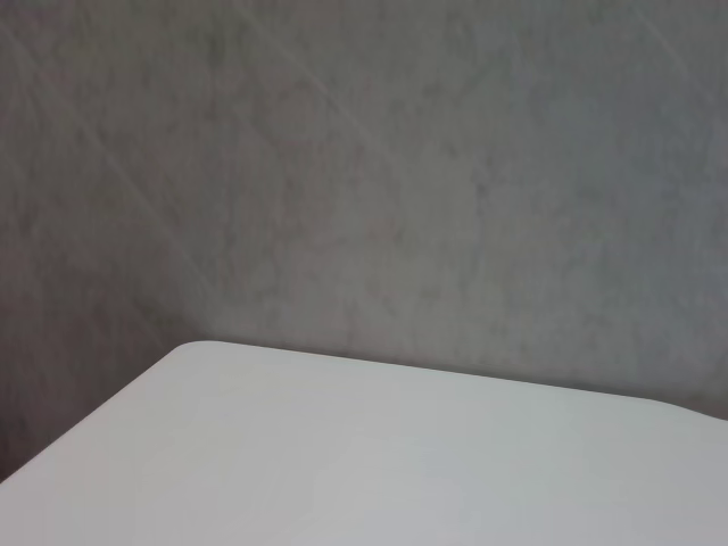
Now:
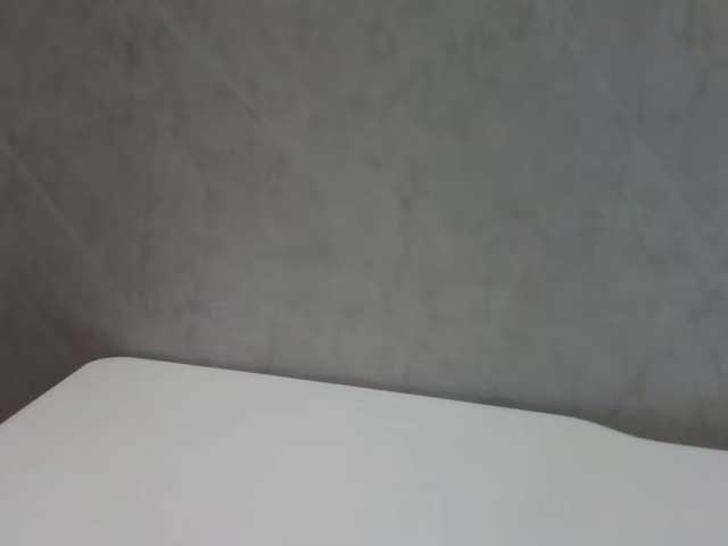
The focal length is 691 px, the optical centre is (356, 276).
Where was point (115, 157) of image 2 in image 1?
[200, 150]
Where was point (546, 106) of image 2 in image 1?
[627, 87]
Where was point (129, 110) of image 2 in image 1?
[213, 104]
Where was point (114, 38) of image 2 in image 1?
[198, 34]
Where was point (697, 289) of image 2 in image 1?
out of view
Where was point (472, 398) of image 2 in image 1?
[550, 381]
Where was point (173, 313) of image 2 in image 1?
[255, 299]
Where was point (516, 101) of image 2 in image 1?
[596, 83]
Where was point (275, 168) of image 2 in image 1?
[353, 157]
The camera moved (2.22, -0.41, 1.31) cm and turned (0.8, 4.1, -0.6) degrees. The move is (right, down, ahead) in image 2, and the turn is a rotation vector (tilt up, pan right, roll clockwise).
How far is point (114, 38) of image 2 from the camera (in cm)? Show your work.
Same point in image 1: (198, 34)
Lens distortion: small
Without the rotation = (198, 34) rotated by (-0.8, -4.1, 0.6) degrees = (148, 38)
Parallax in x = 148 - 114 = 34 px
Pixels from centre = 148 - 356 = -208 px
Depth = (focal length * move right - pixels from centre * move ahead) / parallax = (691 * 2.22 - (-208) * 1.31) / 34 = (1534.02 - (-272.48)) / 34 = 1806.5 / 34 = 53.1 cm
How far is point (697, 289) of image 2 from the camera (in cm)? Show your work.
Same point in image 1: out of view, so can't triangulate
Depth ~ 52.5 cm
